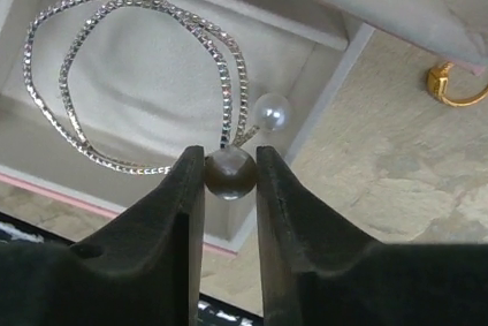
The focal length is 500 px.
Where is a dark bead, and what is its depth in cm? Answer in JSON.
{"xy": [229, 172], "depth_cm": 13.1}
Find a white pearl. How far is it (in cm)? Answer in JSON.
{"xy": [269, 112], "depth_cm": 15.7}
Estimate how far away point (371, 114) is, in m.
0.176
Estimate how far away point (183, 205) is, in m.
0.097
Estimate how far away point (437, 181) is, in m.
0.189
